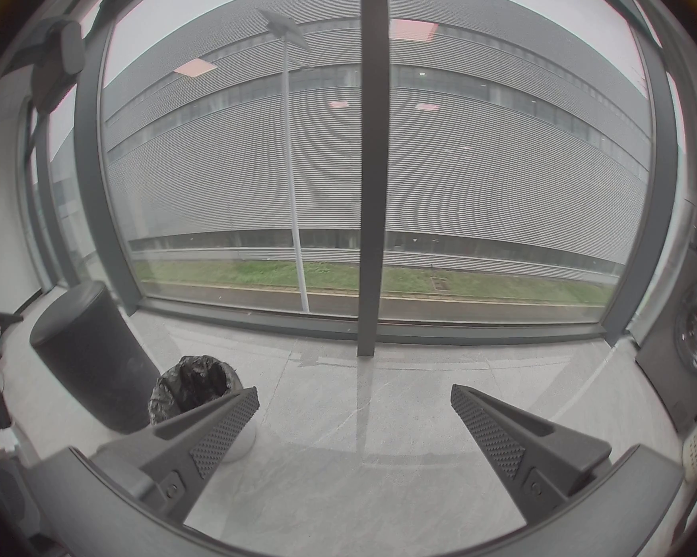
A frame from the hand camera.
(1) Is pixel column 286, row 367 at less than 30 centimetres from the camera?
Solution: No.
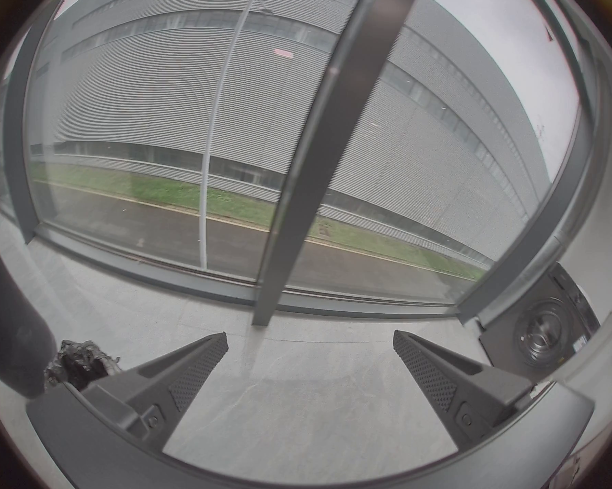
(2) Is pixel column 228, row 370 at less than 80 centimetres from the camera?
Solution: Yes.
